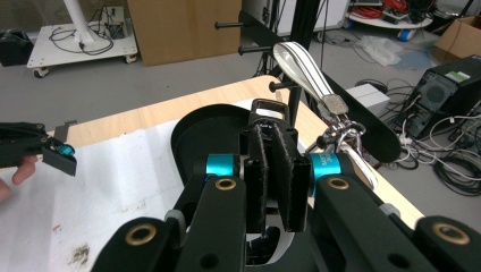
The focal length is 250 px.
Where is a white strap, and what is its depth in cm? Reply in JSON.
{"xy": [304, 65], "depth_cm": 18.9}
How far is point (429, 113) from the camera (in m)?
1.25
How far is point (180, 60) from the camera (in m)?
1.83
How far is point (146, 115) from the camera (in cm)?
47.7
